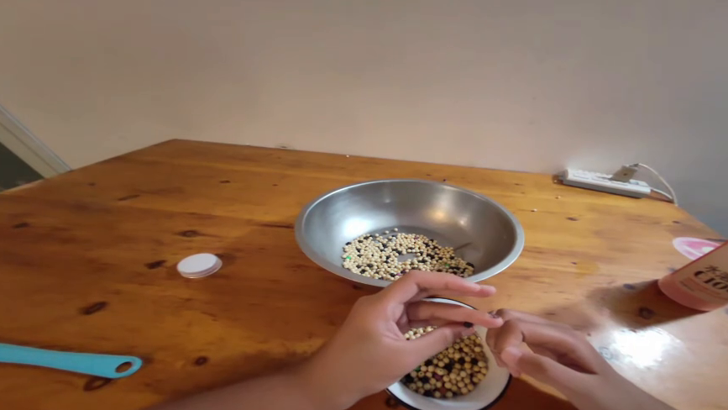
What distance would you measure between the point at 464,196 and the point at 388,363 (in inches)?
10.10

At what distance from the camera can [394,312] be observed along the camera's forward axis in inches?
5.86

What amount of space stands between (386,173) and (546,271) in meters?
0.412

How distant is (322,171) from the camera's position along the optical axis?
24.05 inches

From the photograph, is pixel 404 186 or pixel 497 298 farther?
pixel 404 186

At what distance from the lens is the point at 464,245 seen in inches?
13.71

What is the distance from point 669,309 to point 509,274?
19.3 cm

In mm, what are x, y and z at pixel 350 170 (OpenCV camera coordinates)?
(-25, -95, 615)

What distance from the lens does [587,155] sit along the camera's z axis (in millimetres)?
581

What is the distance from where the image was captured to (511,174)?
59.6 cm

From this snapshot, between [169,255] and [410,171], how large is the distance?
46.8 cm

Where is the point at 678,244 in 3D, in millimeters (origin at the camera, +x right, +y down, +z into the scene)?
(516, 77, 346)

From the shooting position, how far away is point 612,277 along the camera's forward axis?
286 millimetres

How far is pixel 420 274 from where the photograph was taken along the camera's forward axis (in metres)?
0.154

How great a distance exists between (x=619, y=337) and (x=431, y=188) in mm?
302

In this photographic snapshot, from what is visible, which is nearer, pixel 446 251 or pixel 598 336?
pixel 598 336

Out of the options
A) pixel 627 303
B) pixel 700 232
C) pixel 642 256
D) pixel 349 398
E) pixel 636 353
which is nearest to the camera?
pixel 349 398

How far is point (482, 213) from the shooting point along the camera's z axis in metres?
0.310

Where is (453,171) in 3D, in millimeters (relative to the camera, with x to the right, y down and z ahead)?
(212, -105, 619)

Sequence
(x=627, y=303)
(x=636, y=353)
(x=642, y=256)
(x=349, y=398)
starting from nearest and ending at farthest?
1. (x=349, y=398)
2. (x=636, y=353)
3. (x=627, y=303)
4. (x=642, y=256)

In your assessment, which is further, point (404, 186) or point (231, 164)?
point (231, 164)

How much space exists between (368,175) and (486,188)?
0.834 ft

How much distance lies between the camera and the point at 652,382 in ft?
0.542
